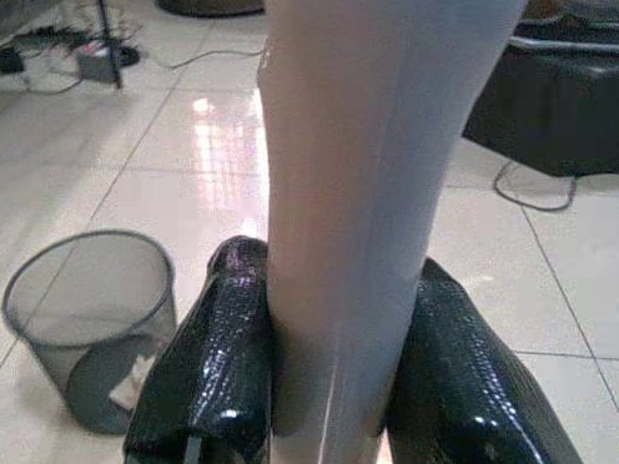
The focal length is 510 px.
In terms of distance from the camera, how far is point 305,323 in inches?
2.51

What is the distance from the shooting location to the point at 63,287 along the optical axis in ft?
2.418

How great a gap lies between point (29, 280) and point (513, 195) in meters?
1.067

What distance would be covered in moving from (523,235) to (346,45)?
1178 mm

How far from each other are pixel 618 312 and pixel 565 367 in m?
0.191

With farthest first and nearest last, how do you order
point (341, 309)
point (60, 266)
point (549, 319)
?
point (549, 319), point (60, 266), point (341, 309)

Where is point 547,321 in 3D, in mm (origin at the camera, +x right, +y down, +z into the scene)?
(435, 164, 964)

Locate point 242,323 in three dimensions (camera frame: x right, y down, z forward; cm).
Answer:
(-0.9, 1.2, 6.4)

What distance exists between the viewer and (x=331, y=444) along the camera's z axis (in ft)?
0.247

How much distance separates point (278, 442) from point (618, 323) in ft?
3.501

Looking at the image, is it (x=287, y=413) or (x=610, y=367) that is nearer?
(x=287, y=413)

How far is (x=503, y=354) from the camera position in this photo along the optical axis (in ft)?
0.223

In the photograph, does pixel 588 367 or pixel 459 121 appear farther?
pixel 588 367

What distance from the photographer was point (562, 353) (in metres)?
0.914

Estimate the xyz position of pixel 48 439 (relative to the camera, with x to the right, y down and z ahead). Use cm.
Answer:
(-39.1, 31.1, 74.3)

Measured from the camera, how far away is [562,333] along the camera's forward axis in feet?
3.103

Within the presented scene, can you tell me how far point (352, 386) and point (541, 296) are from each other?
1047mm

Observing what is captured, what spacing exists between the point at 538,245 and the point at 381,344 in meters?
1.163

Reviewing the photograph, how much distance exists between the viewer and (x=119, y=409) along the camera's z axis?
0.713m

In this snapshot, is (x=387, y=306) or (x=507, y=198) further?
(x=507, y=198)

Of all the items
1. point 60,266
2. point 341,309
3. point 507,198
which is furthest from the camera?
point 507,198

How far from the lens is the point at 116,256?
0.761 m

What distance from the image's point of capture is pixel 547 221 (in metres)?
1.192
